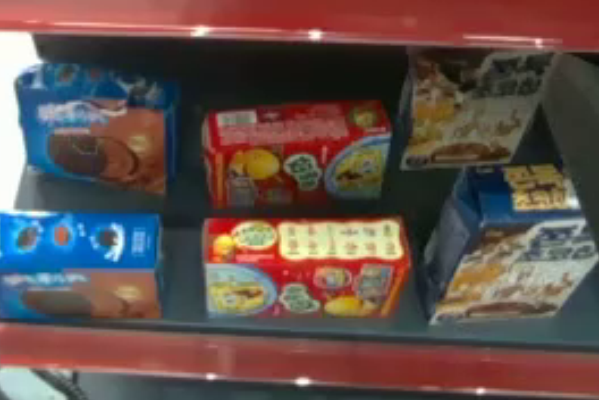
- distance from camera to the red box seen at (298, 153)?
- approx. 616 mm
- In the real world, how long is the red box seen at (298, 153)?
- approx. 151 mm
